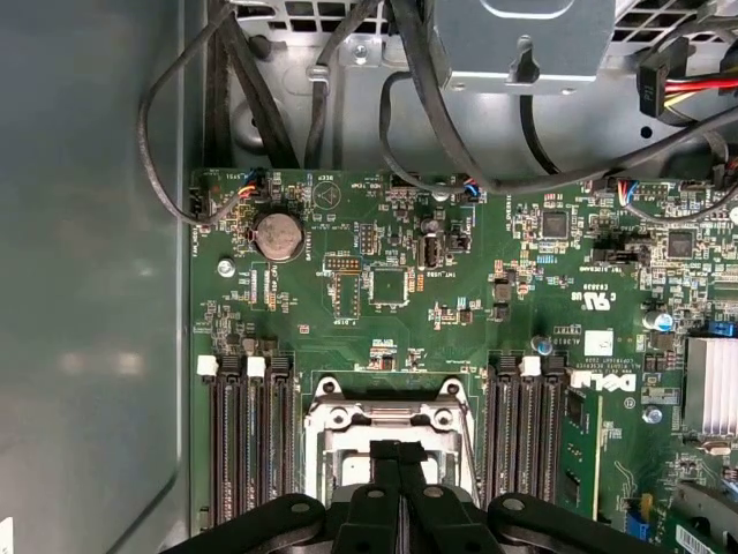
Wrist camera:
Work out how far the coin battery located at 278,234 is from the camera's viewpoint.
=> I'd say 19.6 cm.
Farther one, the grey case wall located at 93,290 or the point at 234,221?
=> It would be the point at 234,221.
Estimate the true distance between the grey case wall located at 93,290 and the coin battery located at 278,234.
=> I'd say 7.8 cm.
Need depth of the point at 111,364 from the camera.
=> Around 14.6 cm.
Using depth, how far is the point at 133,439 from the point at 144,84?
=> I get 12.7 cm.
